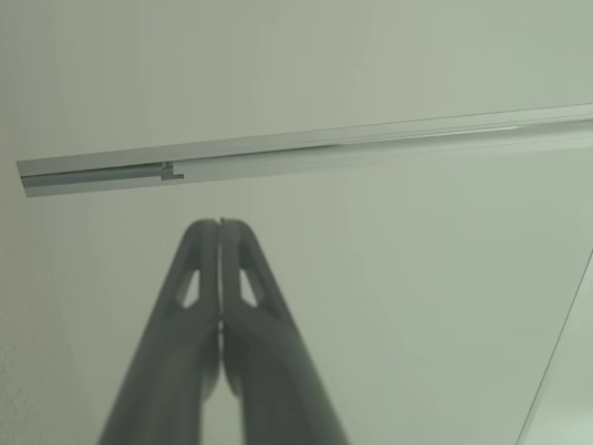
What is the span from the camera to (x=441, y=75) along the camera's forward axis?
55.3 centimetres

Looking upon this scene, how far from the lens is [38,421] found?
40.6cm

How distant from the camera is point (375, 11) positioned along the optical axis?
504 mm

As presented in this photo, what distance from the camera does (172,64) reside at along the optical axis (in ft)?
1.704

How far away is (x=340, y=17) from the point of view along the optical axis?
49.5 centimetres

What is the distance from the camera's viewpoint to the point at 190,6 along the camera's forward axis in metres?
0.485

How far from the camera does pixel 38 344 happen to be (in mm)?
423

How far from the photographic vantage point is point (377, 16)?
19.98 inches

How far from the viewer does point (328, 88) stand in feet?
1.826

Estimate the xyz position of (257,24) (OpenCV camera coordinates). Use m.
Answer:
(-0.036, -0.186, 0.498)
